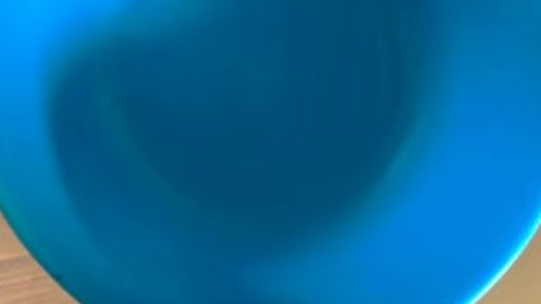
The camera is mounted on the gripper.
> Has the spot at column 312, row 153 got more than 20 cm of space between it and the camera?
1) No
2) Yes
1)
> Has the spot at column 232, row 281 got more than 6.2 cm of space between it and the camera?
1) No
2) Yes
2)
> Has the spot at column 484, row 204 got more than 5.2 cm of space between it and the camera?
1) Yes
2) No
1)
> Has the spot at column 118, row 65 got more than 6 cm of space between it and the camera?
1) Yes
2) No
1)
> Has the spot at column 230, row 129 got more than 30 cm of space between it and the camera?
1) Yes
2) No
2)
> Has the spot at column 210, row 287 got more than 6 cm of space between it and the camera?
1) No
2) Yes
2)
